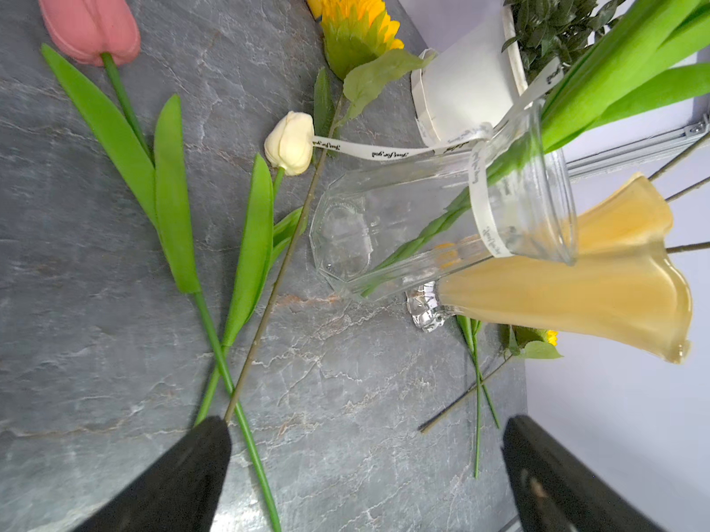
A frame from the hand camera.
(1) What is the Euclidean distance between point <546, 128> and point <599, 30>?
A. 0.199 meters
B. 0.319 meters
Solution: B
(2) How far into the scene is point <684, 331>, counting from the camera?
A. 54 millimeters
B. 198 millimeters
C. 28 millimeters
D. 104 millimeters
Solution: B
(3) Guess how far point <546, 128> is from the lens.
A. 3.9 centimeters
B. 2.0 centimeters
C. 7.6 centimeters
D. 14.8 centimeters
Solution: D
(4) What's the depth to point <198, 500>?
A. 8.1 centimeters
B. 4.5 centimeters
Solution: A
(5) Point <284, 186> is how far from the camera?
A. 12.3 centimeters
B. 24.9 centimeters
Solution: B
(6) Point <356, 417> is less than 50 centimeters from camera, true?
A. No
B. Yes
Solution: B
